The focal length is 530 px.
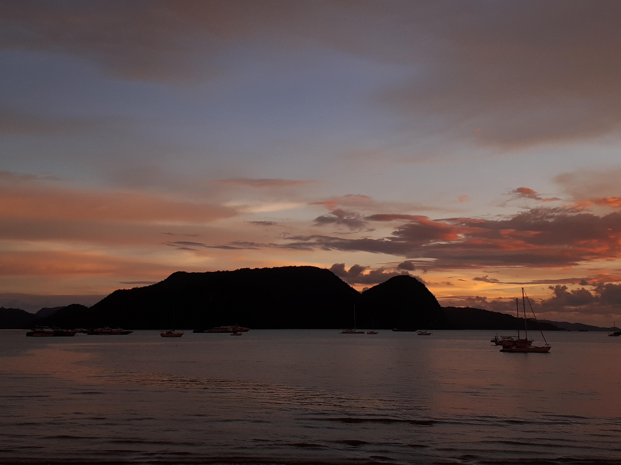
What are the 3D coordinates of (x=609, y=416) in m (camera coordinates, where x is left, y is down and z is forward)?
(-20.01, 12.35, 35.41)

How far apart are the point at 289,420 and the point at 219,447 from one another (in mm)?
7508

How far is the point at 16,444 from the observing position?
82.4ft

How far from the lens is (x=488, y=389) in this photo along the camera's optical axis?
166 ft

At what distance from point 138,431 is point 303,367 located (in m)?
46.8

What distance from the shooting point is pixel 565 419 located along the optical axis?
110 ft

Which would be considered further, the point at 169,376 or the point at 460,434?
the point at 169,376

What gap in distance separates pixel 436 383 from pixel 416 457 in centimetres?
3276

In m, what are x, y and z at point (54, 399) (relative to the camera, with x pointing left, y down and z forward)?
(19.35, 12.66, 40.13)

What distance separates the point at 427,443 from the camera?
26.2 m

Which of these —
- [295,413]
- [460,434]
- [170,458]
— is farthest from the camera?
[295,413]

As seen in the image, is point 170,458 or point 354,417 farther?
point 354,417

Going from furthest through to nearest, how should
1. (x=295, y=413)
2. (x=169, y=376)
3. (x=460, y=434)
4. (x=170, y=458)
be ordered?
(x=169, y=376)
(x=295, y=413)
(x=460, y=434)
(x=170, y=458)

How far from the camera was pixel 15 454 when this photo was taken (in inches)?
915

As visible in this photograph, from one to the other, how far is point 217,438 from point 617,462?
1827 centimetres

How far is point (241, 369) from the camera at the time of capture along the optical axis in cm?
6927

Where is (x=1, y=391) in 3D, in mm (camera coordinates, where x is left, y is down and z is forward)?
(25951, 13432, 44533)

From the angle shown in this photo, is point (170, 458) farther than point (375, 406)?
No

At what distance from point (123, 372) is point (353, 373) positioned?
2808 centimetres

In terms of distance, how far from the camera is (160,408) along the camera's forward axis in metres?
36.0

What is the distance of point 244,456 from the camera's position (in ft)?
75.8

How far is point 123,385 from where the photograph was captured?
49.5m

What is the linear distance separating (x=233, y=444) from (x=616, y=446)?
61.5ft
